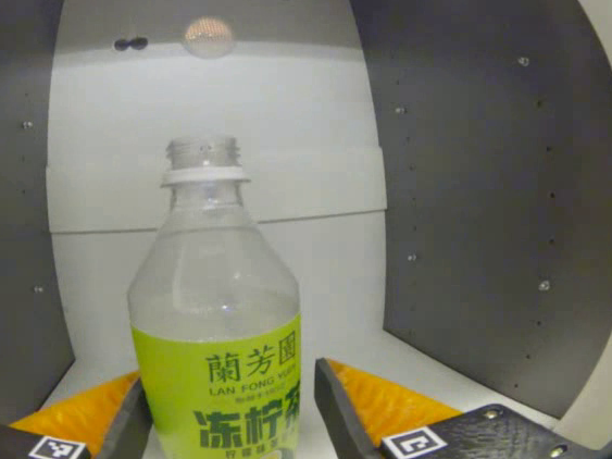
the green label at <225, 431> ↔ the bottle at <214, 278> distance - 2.7 in.
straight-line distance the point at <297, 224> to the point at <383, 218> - 4.2 in.
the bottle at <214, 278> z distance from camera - 4.4 in.
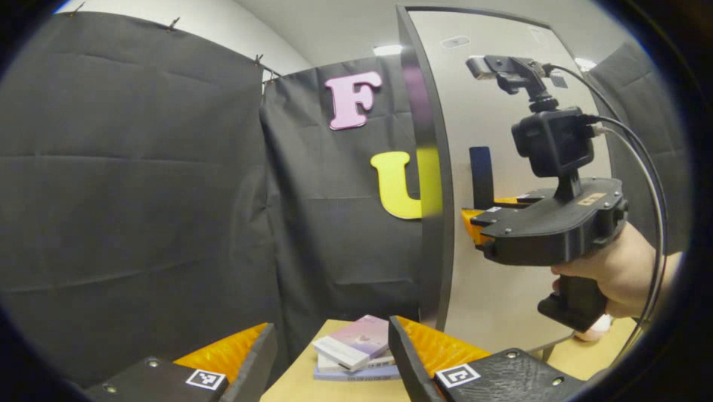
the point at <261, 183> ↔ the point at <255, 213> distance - 6.2 in.
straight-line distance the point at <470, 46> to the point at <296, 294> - 46.3 in.
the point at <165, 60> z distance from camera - 21.6 in.
